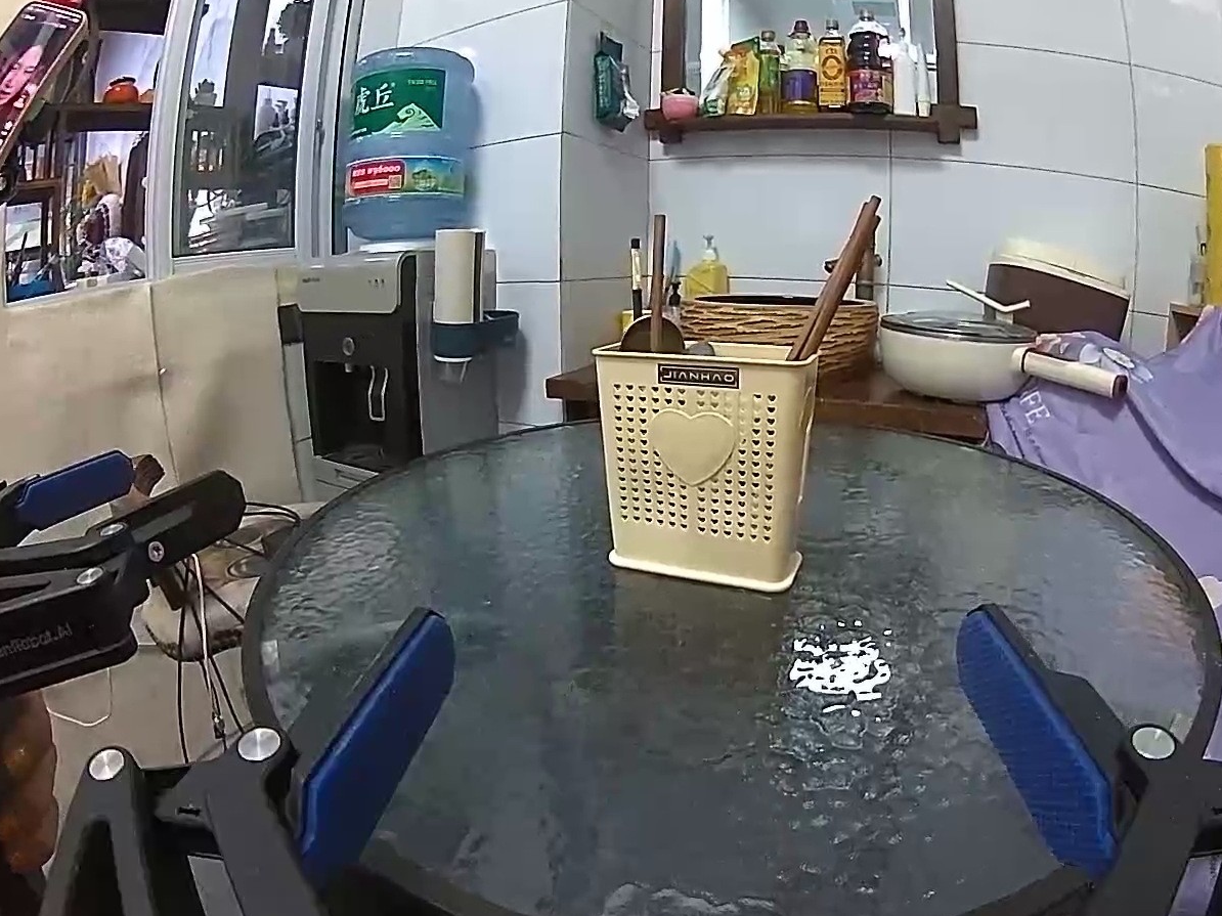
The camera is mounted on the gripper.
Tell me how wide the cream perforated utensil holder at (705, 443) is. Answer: 13.4 cm
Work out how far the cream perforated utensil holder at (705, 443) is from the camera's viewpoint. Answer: 40.0 cm
